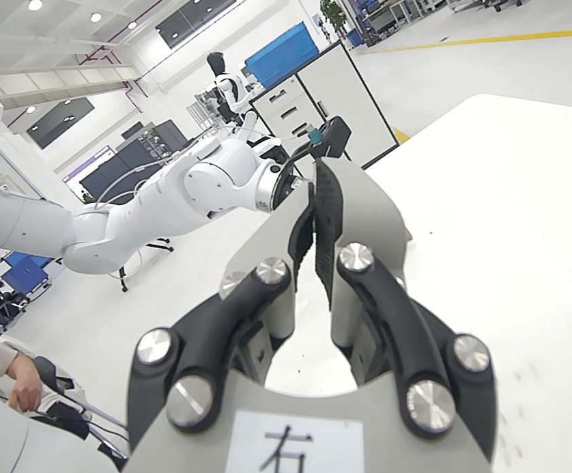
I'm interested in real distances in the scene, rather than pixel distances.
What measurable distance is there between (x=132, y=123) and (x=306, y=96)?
196.71 inches

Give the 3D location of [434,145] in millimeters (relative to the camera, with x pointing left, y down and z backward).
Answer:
(-290, -172, -600)

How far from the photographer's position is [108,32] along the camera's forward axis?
544.6 centimetres

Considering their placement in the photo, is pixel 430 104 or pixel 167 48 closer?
pixel 430 104

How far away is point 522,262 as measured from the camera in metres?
0.327

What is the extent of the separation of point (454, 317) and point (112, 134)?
669.1 cm

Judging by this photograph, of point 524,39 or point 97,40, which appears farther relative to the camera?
point 97,40

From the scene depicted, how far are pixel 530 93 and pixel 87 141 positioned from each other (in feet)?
21.347

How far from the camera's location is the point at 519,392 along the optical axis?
0.258 meters

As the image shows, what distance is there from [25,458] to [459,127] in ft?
2.583

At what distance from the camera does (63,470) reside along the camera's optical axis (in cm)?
38.6

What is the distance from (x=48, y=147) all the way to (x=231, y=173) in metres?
6.871

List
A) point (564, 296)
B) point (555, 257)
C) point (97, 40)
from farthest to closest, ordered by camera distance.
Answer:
point (97, 40) → point (555, 257) → point (564, 296)

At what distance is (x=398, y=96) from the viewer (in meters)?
3.191

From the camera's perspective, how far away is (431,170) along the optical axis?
55.1 centimetres

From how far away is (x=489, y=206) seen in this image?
40.9 centimetres

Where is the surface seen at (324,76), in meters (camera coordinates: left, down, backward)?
(-0.264, -1.028, -1.998)

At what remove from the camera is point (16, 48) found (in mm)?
4205

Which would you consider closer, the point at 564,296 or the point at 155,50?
the point at 564,296

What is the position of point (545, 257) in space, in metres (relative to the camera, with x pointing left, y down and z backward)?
(-0.259, 0.023, -0.315)

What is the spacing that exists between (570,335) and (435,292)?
0.434 feet

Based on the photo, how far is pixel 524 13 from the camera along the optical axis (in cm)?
268.7

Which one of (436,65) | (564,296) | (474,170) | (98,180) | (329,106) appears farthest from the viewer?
(98,180)
